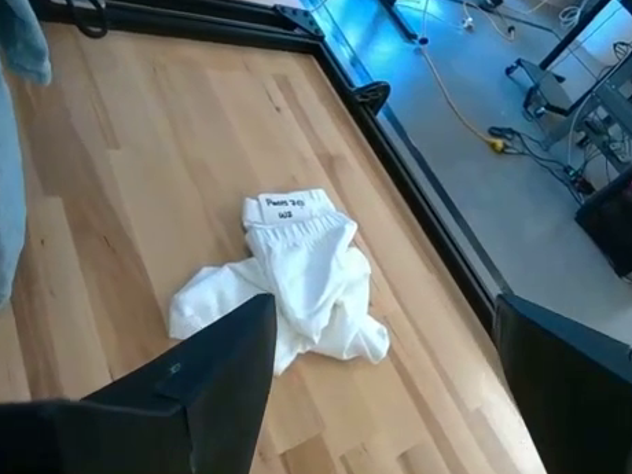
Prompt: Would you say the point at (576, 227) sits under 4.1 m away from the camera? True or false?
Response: true

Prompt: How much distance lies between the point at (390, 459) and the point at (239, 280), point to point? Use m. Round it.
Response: The Euclidean distance from the point at (390, 459) to the point at (239, 280) measures 0.19 m.

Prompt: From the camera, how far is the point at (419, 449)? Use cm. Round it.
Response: In this image, the depth of the point at (419, 449) is roughly 37 cm.

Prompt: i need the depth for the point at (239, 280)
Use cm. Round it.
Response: The point at (239, 280) has a depth from the camera of 38 cm.

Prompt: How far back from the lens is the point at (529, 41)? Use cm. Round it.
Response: The distance between the lens and the point at (529, 41) is 391 cm.

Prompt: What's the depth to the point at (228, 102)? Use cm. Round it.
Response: The distance from the camera to the point at (228, 102) is 53 cm.

